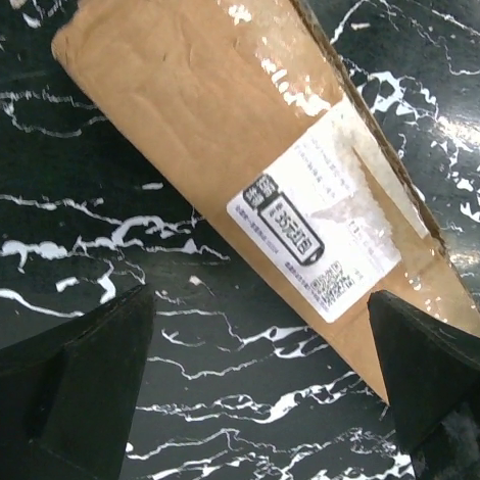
Query: Relative to my fingertips, how far to the side is the box near 233,94? I need it in cm.
Result: Left by 1.1 cm.
Query: If I'm looking through this camera, how far away is the box near 233,94? I need it in cm.
Result: 13.4 cm.
Query: How far is it from the fingertips to the white label near 310,211? I need it in cm.
Result: 4.0 cm.
